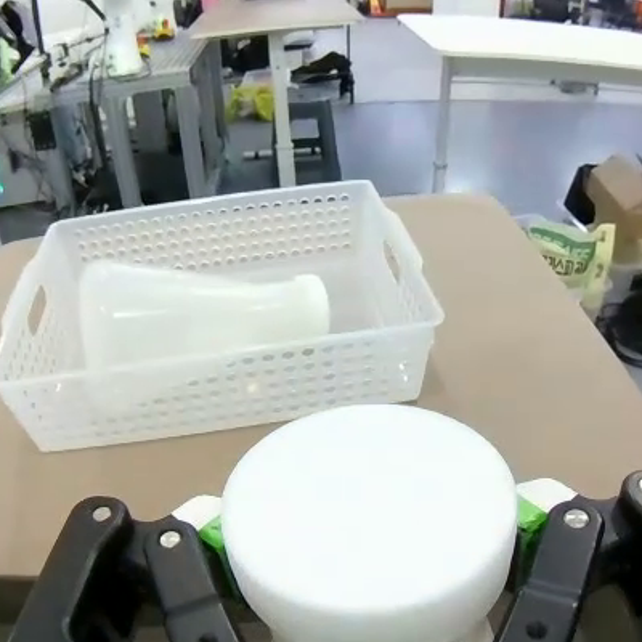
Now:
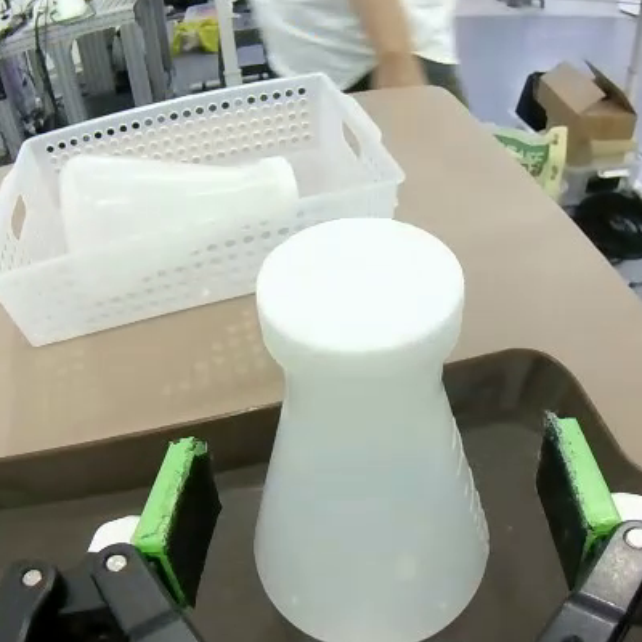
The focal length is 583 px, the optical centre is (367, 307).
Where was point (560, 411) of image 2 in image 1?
hidden
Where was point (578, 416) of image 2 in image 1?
hidden
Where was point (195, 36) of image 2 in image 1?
[251, 102]
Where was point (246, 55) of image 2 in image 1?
[300, 128]
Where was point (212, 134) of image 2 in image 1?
[248, 236]
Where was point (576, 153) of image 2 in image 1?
[623, 250]
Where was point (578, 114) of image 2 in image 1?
[627, 211]
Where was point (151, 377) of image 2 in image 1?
[159, 505]
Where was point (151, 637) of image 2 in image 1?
on the gripper
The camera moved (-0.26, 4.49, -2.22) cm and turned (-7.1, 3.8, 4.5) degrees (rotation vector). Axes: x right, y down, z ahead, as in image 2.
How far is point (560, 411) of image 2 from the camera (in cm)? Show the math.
In image 1: hidden, so can't triangulate
Estimated depth ≈ 30.7 cm
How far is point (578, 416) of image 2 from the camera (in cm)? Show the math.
In image 1: hidden, so can't triangulate
Estimated depth ≈ 29.6 cm
